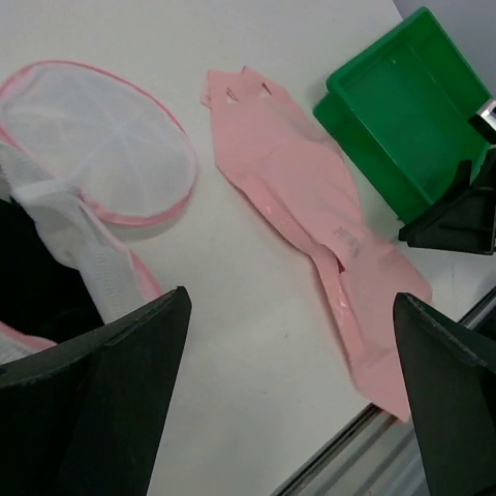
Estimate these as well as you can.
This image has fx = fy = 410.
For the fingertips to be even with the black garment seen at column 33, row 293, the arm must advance 6 cm.
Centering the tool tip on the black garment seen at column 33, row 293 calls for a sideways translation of 17 cm left.
